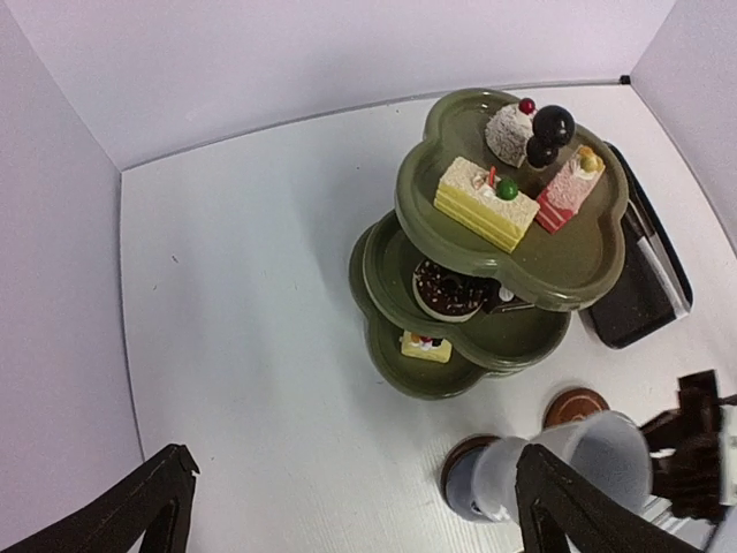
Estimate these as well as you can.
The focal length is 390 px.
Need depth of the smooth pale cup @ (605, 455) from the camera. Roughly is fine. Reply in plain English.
In this image, the depth of the smooth pale cup @ (605, 455) is roughly 203 mm.
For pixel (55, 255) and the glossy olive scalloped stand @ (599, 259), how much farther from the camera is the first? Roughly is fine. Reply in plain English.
The range offset of pixel (55, 255) beyond the glossy olive scalloped stand @ (599, 259) is 105 mm.
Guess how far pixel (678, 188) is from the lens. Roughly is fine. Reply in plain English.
The depth of pixel (678, 188) is 605 mm.
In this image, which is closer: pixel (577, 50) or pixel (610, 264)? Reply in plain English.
Pixel (577, 50) and pixel (610, 264) differ in depth, and the closer of them is pixel (610, 264).
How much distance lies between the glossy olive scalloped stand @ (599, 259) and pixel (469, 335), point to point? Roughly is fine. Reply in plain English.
Pixel (469, 335) lies at a distance from the glossy olive scalloped stand @ (599, 259) of about 138 mm.
